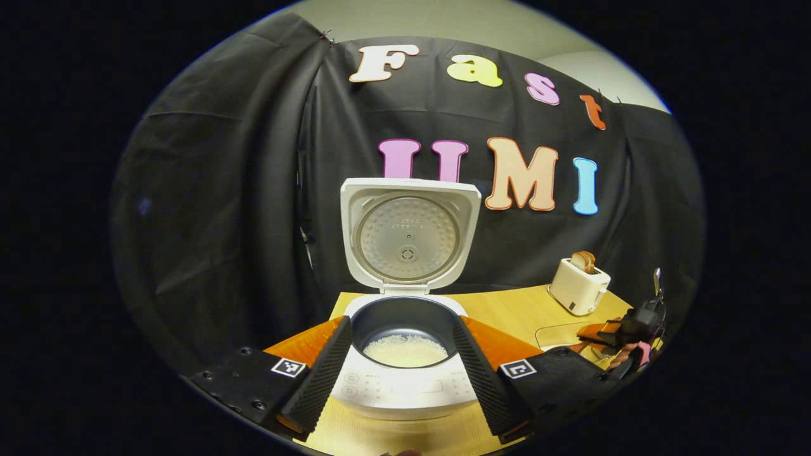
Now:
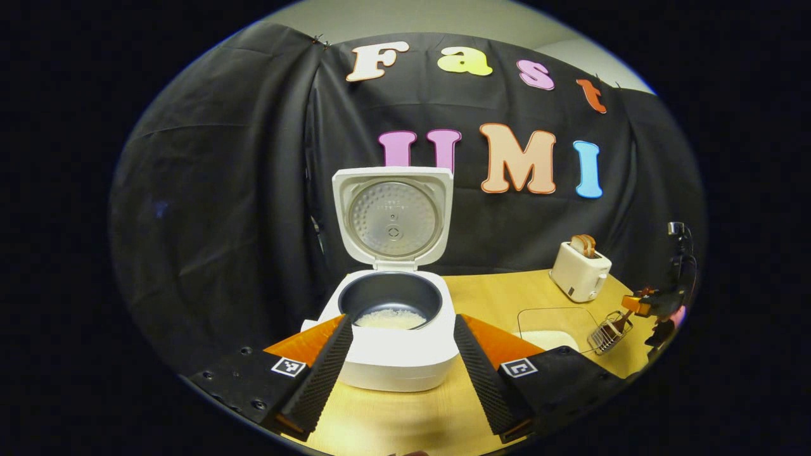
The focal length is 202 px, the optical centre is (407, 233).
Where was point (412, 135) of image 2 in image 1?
[415, 145]
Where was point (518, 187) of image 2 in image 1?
[520, 204]
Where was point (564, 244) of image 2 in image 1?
[564, 261]
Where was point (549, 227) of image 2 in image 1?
[546, 244]
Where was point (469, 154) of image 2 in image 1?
[474, 168]
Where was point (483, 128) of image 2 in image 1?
[490, 141]
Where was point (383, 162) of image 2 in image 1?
[382, 172]
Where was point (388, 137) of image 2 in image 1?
[390, 145]
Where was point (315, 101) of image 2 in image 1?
[314, 100]
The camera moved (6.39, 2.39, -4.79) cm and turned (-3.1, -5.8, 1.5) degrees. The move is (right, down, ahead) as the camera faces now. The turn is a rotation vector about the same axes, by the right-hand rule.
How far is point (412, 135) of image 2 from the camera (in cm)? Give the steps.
In image 1: (415, 145)
Lens distortion: too large to triangulate
Depth ~ 65.1 cm
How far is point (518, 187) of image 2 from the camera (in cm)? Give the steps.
In image 1: (520, 204)
Lens distortion: too large to triangulate
Depth ~ 64.9 cm
